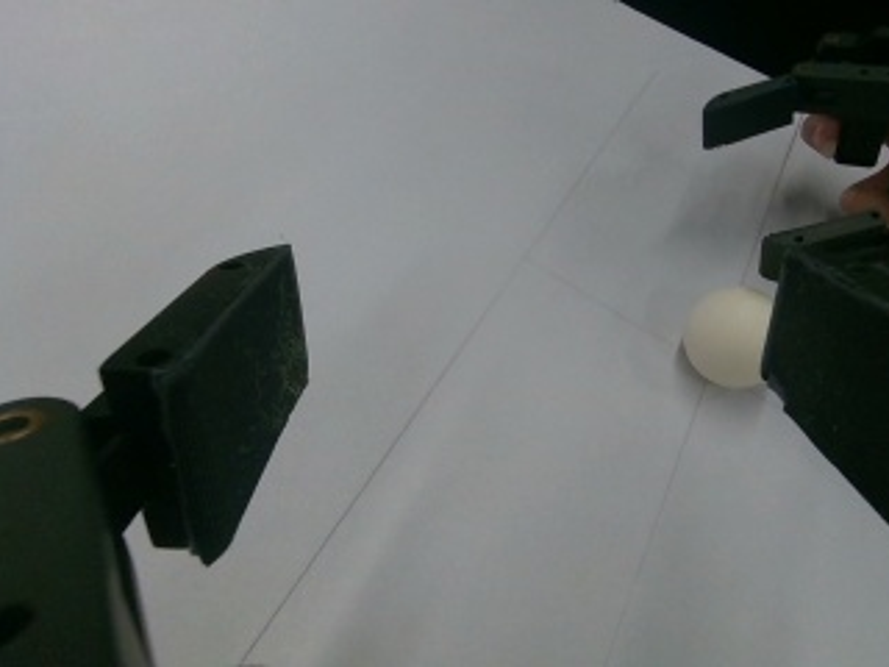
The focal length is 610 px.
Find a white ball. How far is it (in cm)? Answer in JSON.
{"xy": [723, 340], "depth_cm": 22.9}
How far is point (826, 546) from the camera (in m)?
0.223
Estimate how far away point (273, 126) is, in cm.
27.0
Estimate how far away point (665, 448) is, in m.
0.229
